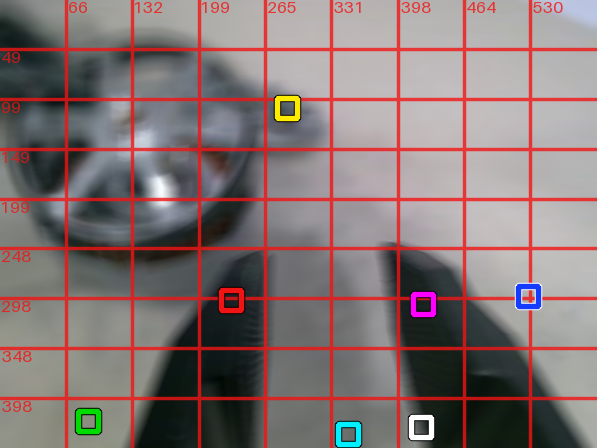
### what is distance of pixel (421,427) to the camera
7.4 centimeters.

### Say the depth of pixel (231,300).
7.0 centimeters.

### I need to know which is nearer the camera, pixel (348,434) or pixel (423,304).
Pixel (423,304).

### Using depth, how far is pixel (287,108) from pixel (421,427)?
20.4 centimeters.

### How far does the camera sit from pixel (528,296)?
19.5 centimeters.

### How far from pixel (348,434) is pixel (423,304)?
9.2 centimeters.

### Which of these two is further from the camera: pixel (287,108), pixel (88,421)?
Pixel (287,108).

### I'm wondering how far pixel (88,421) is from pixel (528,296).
21.0 centimeters.

